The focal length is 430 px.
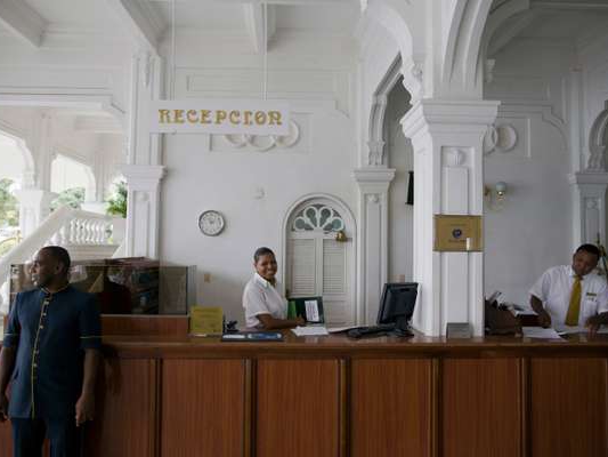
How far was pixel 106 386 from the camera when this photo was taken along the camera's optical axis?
9.52ft

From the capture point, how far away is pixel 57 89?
6643 millimetres

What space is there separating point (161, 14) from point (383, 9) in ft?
13.1

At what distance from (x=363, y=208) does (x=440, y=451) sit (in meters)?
4.12

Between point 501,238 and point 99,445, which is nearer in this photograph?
point 99,445

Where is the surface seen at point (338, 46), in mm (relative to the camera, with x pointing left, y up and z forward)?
(-531, 2815, 6717)

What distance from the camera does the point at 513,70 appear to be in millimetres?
6110

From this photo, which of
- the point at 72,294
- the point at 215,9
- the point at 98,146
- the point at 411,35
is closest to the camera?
the point at 72,294

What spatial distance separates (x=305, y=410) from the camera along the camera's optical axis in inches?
116

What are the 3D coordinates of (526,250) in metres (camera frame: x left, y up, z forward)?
(-3.13, -0.31, 6.07)

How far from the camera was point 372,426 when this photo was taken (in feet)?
9.69

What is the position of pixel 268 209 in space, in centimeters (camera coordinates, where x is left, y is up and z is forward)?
(54, 29, 663)

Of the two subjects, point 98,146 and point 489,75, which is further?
point 98,146

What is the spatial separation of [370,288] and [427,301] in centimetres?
331

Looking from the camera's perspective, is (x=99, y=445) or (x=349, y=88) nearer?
(x=99, y=445)

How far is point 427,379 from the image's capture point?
117 inches

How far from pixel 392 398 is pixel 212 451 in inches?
49.9

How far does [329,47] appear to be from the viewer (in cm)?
672

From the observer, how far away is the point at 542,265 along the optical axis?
6058 mm

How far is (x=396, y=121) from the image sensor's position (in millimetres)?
6920

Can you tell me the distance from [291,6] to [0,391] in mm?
5458

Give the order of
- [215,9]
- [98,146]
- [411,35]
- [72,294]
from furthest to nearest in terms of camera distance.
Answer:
[98,146] → [215,9] → [411,35] → [72,294]

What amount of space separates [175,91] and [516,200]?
5270 mm
